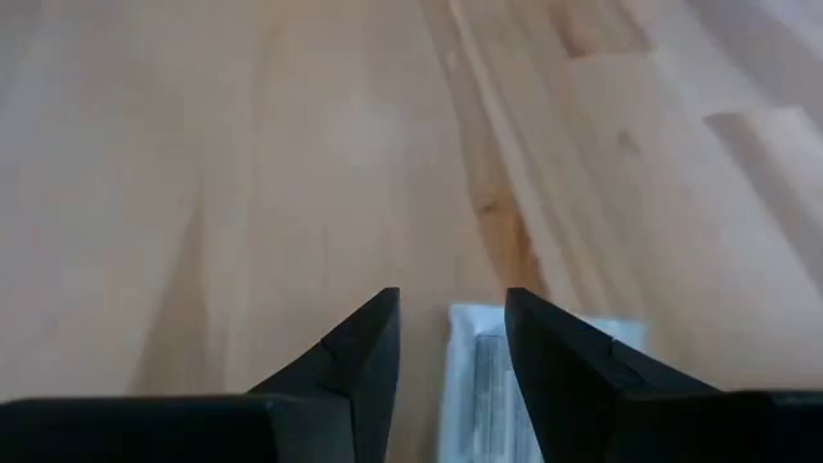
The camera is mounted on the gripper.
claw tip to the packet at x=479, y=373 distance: 0.8 inches
